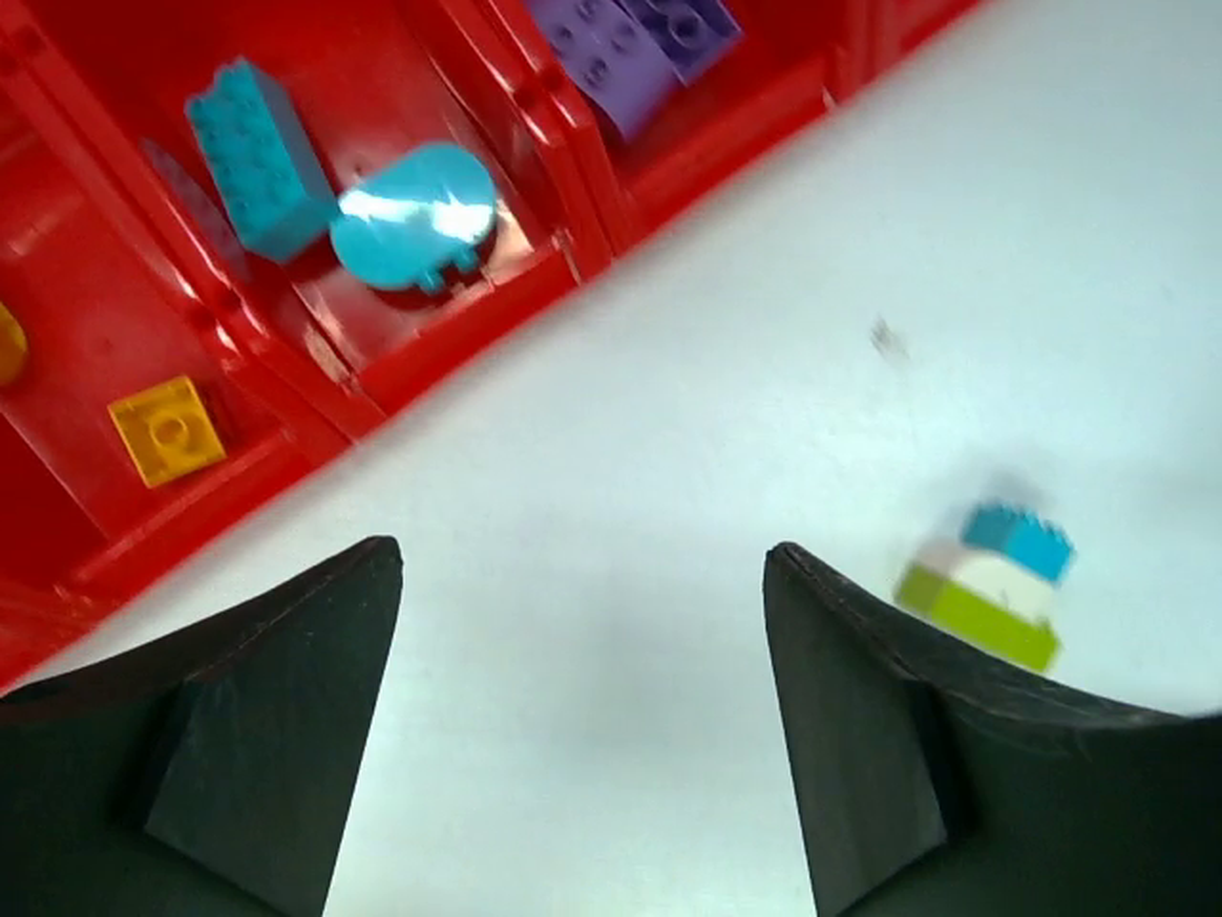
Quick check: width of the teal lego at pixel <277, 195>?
1.4 inches

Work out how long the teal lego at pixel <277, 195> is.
2.6 inches

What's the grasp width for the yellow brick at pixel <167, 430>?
1.2 inches

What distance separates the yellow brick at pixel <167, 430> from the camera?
10.9 inches

